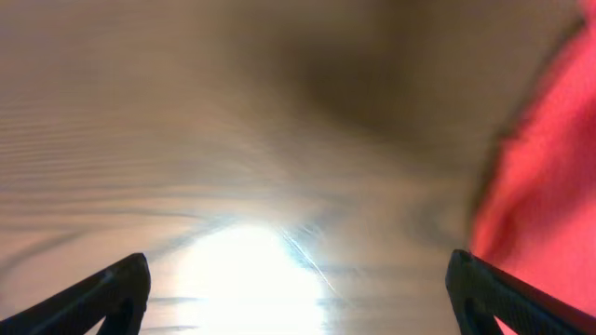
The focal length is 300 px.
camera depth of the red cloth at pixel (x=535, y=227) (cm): 21
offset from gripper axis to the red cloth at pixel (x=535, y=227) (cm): 17 to the right, 5 down
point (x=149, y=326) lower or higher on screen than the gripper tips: lower
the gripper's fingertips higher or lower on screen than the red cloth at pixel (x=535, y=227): lower
